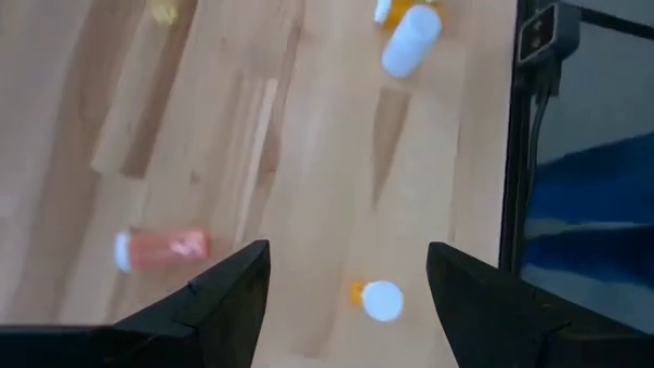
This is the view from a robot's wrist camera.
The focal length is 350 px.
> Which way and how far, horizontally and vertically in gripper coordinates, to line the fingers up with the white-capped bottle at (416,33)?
Move the gripper 64 mm to the right and 84 mm up.
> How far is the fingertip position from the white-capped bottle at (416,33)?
I estimate 237 mm.
